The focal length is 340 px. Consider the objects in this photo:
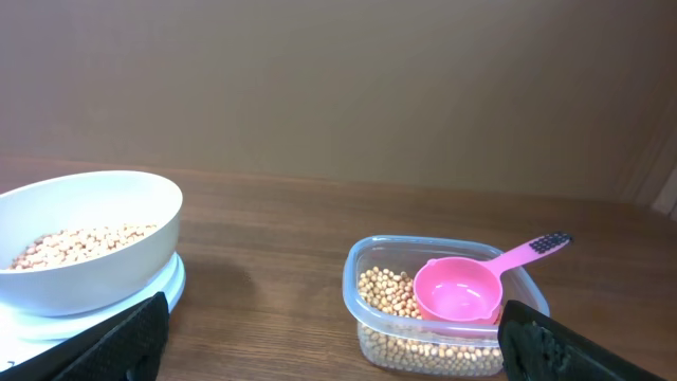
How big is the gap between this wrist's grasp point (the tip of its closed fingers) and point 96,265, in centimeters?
22.9

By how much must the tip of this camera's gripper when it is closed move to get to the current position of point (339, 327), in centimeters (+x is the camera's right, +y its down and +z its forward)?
(0.4, 9.8, 23.5)

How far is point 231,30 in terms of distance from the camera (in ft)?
1.769

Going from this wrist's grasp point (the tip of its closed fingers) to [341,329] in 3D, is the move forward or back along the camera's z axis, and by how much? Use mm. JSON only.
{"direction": "forward", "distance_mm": 232}

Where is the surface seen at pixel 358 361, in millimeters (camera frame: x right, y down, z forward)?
(20, 149, 297)

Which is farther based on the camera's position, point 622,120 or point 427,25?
point 622,120

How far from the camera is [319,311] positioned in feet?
1.136

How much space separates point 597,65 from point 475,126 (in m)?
0.201

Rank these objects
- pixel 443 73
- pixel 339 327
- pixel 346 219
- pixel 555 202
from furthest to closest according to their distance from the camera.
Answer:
pixel 555 202 > pixel 443 73 > pixel 346 219 > pixel 339 327

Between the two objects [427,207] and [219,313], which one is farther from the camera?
[427,207]

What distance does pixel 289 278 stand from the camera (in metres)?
0.388

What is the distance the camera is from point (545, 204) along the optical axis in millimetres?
600

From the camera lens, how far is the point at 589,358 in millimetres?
64

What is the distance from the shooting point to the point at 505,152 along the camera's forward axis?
0.605 m

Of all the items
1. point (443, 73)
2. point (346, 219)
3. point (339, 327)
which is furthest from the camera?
point (443, 73)

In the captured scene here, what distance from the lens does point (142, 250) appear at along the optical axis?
0.270 metres

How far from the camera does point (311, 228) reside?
488mm

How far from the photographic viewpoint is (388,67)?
0.553 m

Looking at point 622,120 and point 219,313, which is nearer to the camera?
point 219,313

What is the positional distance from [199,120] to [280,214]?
0.795ft

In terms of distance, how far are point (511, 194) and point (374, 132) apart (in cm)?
28.1

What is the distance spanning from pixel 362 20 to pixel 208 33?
244 mm

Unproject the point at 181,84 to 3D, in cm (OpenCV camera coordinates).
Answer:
(-26.1, -18.0, 58.0)

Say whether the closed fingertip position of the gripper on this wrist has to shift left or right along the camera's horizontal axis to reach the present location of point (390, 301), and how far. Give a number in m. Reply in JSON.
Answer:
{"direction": "right", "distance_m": 0.051}

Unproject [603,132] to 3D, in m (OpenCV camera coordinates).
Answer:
(0.460, -0.098, 0.581)

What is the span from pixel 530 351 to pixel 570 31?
607 mm

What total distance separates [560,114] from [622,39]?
0.131m
